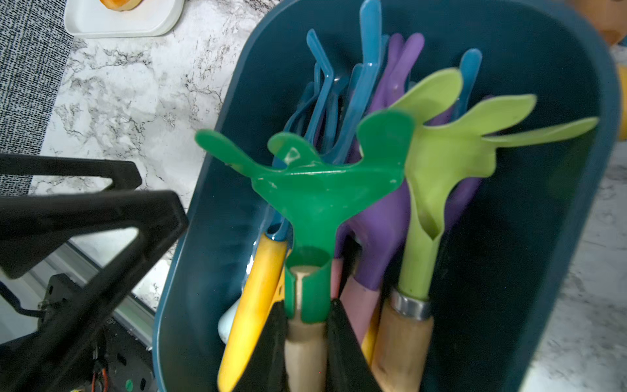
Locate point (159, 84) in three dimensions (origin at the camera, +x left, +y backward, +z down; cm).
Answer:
(17.2, -26.1, -11.7)

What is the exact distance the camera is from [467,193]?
0.387 ft

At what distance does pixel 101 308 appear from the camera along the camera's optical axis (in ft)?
0.219

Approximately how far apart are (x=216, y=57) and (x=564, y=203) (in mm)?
280

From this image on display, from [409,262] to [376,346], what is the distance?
47 mm

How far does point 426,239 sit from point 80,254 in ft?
1.264

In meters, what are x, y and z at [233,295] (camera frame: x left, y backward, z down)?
(0.056, -0.172, 0.076)

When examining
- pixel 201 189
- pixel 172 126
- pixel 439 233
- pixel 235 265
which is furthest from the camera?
pixel 172 126

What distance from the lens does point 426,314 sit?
0.341 feet

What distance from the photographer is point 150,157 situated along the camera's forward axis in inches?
9.97

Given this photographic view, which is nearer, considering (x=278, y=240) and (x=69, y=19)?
(x=278, y=240)

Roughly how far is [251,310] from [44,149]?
43.7cm

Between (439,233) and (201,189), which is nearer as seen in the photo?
(439,233)

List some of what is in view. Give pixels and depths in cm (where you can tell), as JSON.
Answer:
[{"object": "dark teal-blue plastic box", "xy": [529, 48], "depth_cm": 9.4}, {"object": "storage box", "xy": [209, 203], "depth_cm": 13.6}, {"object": "green rake", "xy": [319, 193]}]

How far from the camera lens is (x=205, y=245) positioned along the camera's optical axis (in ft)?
0.467

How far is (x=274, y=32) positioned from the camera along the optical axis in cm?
12.2

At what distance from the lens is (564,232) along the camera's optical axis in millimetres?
77

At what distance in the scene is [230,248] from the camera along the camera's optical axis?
159mm
